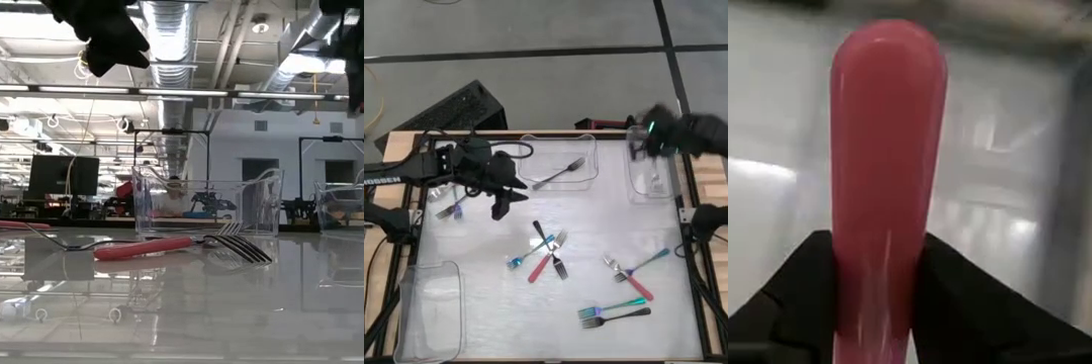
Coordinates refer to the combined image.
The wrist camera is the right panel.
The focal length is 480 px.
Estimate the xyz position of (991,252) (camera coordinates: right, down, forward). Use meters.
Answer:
(0.047, 0.042, 0.303)

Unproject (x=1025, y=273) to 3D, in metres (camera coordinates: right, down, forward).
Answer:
(0.067, 0.055, 0.304)

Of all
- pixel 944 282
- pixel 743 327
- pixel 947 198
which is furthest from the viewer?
pixel 947 198

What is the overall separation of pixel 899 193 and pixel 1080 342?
36 millimetres

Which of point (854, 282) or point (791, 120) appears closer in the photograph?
point (854, 282)

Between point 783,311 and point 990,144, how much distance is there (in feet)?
0.85

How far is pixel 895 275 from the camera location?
0.300 ft

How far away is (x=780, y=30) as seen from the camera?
32.9 centimetres

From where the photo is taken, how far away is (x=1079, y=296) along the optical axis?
306 mm

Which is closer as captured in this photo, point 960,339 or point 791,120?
point 960,339

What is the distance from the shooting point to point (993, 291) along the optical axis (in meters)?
0.08

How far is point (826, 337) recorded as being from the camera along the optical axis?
0.268ft

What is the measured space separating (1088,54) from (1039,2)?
0.152 feet

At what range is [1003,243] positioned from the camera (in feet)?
1.00

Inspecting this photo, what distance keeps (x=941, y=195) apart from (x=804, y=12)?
16.1cm

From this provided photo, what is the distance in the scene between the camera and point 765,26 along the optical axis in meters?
0.33

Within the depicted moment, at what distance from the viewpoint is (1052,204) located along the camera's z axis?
12.40 inches

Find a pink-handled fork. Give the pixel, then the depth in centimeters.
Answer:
(886, 155), 8.3 centimeters
